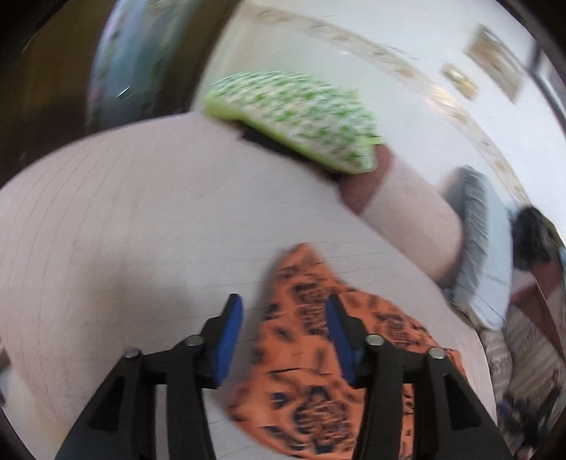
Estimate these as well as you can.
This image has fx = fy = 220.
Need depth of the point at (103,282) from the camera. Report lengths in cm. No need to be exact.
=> 17 cm
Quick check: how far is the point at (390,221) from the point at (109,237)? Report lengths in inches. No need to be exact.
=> 26 in
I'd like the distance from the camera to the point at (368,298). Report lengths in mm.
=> 319 mm
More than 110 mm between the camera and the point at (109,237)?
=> Yes
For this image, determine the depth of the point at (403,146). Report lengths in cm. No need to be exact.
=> 74 cm
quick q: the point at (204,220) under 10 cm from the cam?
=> No
